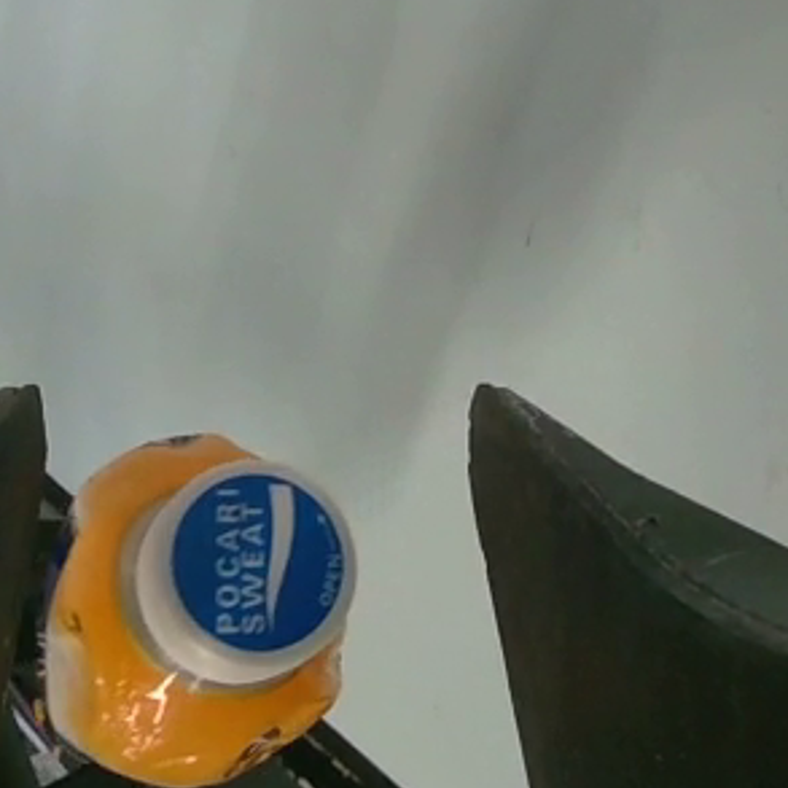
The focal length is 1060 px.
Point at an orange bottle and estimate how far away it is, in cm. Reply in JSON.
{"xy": [205, 582], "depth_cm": 16.0}
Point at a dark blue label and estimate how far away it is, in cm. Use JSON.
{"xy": [259, 555], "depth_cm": 16.2}
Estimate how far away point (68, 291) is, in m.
0.573
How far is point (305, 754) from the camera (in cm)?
47.6
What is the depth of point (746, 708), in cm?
6.3
